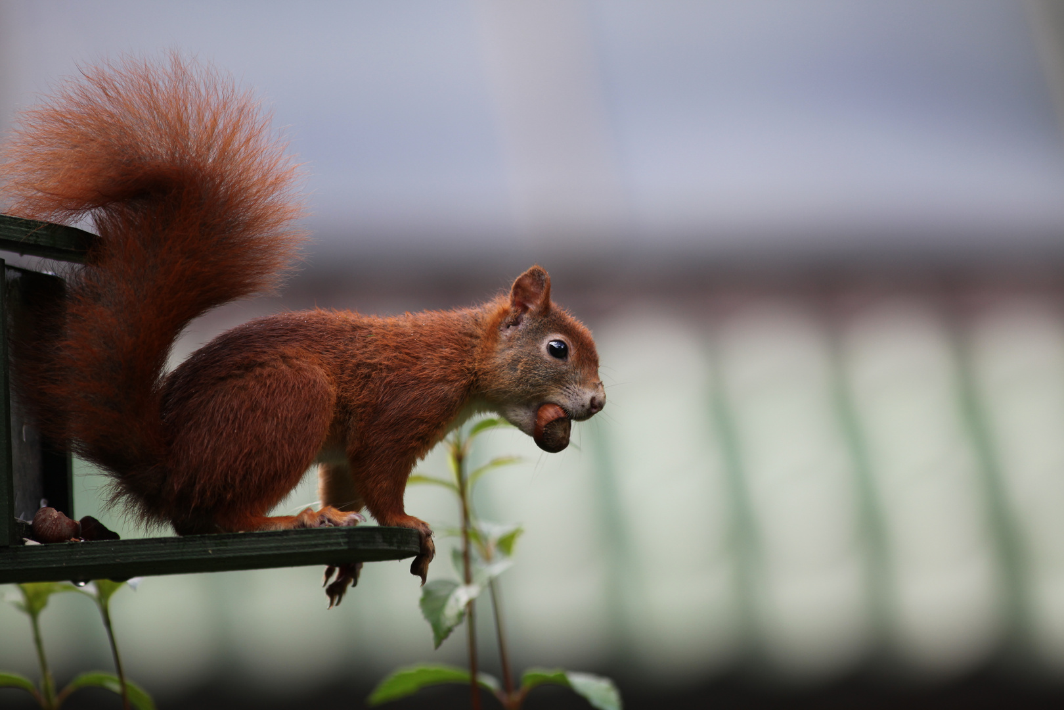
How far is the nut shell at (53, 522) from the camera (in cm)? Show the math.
Edges: (31, 524), (79, 524)
True span ≈ 2.0 cm
Apparent span = 79 - 31 = 48 px
Focal length ≈ 11450 px
Depth = focal length × true span / apparent span = 11450 × 2.0 / 48 = 477.1 cm
